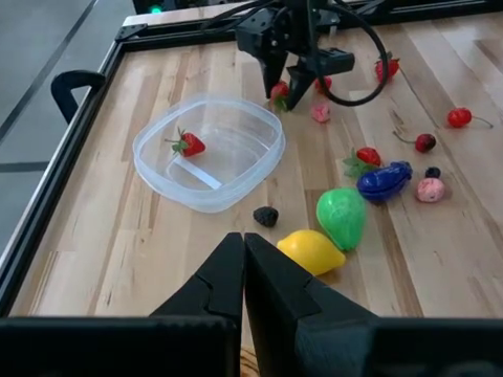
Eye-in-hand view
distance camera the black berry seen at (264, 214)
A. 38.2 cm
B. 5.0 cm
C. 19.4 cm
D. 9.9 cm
A
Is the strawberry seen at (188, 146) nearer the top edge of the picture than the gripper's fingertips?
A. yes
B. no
A
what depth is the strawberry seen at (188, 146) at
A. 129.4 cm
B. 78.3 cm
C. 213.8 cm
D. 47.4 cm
D
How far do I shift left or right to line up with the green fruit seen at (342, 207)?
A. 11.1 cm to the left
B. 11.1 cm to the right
B
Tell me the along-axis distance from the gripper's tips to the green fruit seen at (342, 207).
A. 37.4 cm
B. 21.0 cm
B
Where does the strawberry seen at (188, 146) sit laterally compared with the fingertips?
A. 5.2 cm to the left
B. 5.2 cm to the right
A
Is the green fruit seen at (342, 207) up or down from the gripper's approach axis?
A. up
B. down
B
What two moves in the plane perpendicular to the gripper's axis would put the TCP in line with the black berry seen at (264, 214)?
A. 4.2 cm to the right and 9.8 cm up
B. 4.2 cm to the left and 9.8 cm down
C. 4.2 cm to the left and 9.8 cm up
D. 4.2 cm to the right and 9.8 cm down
D
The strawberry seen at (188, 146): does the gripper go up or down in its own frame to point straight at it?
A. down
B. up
A
